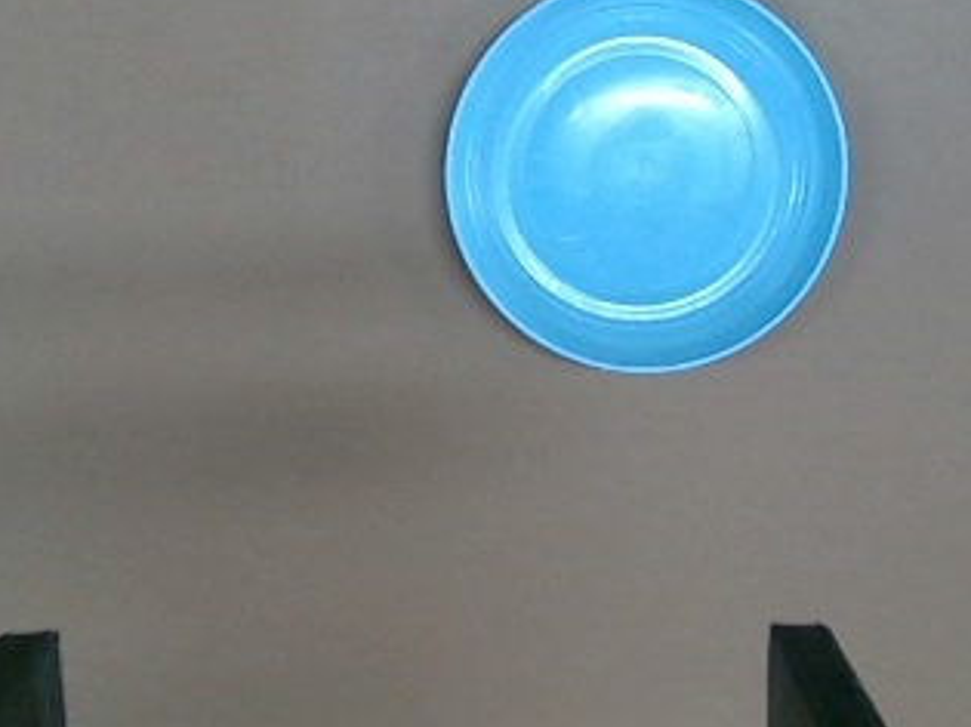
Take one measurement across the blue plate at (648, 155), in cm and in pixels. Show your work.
Real span ≈ 19.7 cm
Opposite edges: (448, 172), (846, 172)
Apparent span = 846 − 448 = 398 px
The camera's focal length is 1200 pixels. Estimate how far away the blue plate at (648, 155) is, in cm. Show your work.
Distance from the camera = focal length × real span / apparent span = 1200 × 19.7 / 398 = 59.4 cm
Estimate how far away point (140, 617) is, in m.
0.64
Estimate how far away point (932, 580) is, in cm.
63.1
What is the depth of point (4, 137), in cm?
61.5
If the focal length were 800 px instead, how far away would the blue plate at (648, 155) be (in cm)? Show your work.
Distance from the camera = focal length × real span / apparent span = 800 × 19.7 / 398 = 39.6 cm
